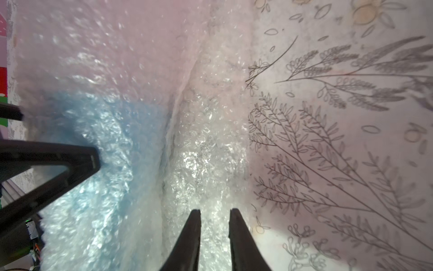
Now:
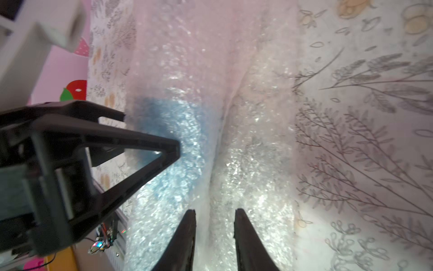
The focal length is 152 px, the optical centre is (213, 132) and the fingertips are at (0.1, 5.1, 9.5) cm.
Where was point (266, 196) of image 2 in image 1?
[223, 203]
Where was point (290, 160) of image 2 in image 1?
[245, 162]
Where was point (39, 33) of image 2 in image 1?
out of view
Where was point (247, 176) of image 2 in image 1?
[202, 182]
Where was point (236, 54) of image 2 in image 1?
[184, 39]
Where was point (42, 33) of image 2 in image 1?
out of view
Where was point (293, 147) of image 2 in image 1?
[247, 148]
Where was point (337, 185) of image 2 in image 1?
[292, 186]
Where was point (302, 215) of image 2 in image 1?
[260, 221]
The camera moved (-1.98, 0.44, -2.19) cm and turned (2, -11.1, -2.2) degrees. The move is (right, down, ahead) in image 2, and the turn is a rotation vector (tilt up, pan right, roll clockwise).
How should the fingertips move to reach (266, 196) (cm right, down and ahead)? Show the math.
Same point in image 1: (223, 203)
Lens distortion: small
Without the rotation = (223, 203) rotated by (-2, 11.1, 2.2) degrees = (251, 213)
Disparity in y = 213 − 196 = 17 px
Pixels from centre = 213 − 132 = 81 px
Depth = (focal length × move down − pixels from centre × move ahead) ÷ disparity = (152 × 0.44 − 81 × (-2.19)) ÷ 17 = (66.88 − (-177.39)) ÷ 17 = 244.27 ÷ 17 = 14.4 cm
Right of the camera ≈ 5.0 cm
Down from the camera ≈ 5.6 cm
From the fingertips = (right, down, depth) − fingertips = (5.0, 5.6, 14.4) − (0.1, 5.1, 9.5) = (4.9, 0.5, 4.9) cm
Between the fingers? no
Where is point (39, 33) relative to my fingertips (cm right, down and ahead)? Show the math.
Same point in image 1: out of view, so can't triangulate
Depth by eye ≈ 8.3 cm
Right of the camera ≈ -9.6 cm
Down from the camera ≈ -5.1 cm
From the fingertips = (right, down, depth) − fingertips = (-9.6, -5.1, 8.3) − (0.1, 5.1, 9.5) = (-9.7, -10.2, -1.2) cm
Between the fingers? no
